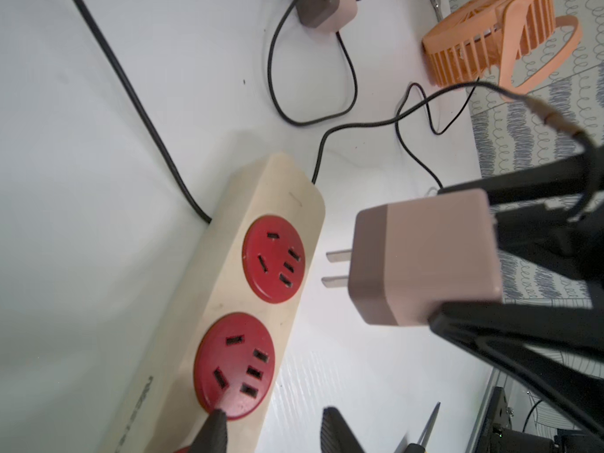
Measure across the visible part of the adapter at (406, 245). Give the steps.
True size ≈ 4.6 cm
Opposite edges: (399, 202), (420, 324)
Size in pixels = sqrt((420 - 399)^2 + (324 - 202)^2) = 124 px
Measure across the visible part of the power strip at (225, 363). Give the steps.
True size ≈ 5.0 cm
Opposite edges: (156, 331), (273, 386)
Size in pixels = sqrt((273 - 156)^2 + (386 - 331)^2) = 129 px
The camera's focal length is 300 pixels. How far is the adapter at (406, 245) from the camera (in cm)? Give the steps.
Depth = focal length * true size / size in pixels = 300 * 4.6 / 124 = 11.1 cm
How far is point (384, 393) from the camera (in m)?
0.234
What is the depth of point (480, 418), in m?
0.396
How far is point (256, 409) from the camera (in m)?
0.112
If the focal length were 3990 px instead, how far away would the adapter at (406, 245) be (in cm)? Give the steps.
Depth = focal length * true size / size in pixels = 3990 * 4.6 / 124 = 148.0 cm
